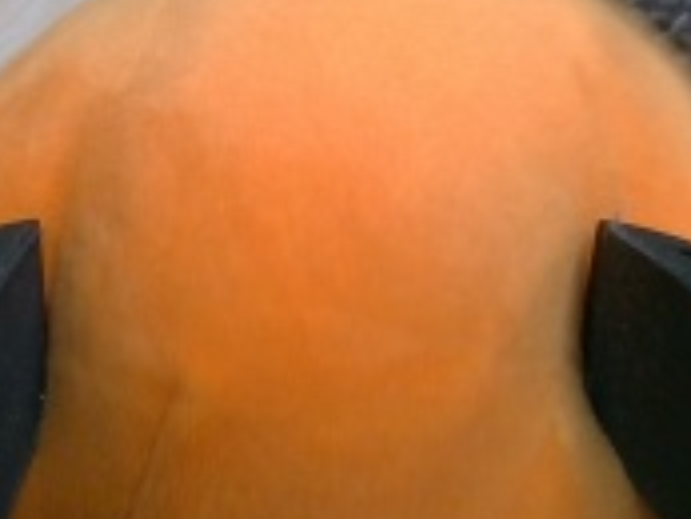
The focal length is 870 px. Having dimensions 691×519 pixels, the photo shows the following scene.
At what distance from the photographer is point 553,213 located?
0.317ft

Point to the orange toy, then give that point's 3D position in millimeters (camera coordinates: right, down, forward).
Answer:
(353, 241), at (0, -2, 88)

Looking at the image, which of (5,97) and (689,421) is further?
(5,97)

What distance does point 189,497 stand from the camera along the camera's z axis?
0.284 ft

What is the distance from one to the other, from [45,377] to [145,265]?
0.058 ft

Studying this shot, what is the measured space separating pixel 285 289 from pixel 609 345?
0.119ft

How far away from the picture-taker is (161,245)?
0.087 metres

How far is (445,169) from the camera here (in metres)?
0.091

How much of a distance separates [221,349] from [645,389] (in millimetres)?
43

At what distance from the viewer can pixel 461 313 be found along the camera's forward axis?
90 millimetres

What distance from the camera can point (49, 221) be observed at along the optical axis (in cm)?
9.6

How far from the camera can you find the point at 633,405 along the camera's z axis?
0.309ft

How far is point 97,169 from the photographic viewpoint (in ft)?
0.300

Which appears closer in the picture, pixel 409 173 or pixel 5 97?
pixel 409 173

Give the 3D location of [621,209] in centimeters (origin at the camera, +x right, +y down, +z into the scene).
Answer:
(3.1, -0.6, 10.4)

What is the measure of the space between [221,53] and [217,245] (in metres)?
0.022

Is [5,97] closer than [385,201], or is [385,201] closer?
[385,201]

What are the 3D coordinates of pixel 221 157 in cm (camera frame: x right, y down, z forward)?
(-1.3, -1.0, 8.8)
